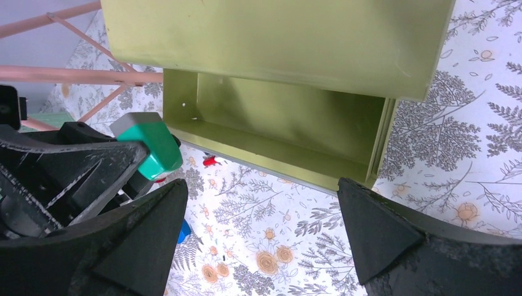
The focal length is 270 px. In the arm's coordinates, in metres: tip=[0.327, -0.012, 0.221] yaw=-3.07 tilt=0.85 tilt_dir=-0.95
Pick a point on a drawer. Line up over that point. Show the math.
Drawer: at (307, 132)
Spot straight below the gripper: (334, 147)
Error right in the image ≈ -0.029 m
Error up in the image ≈ 0.014 m
Image right, in the arm's axes = (cos(yaw), sin(yaw)) = (cos(-3.07), sin(-3.07)) = (-0.997, -0.072)
Image up, in the arm's axes = (-sin(yaw), cos(yaw)) = (0.072, -0.997)
Move = error right · image right + error up · image up = -0.029 · (-0.997, -0.072) + 0.014 · (0.072, -0.997) = (0.030, -0.012) m
Goal = tip + move = (0.327, -0.012) + (0.030, -0.012) = (0.357, -0.024) m
Distance to move = √(0.030² + (-0.012)²) = 0.032 m
Lined up to begin with (within 0.02 m)? 0.032 ≥ 0.02, so no
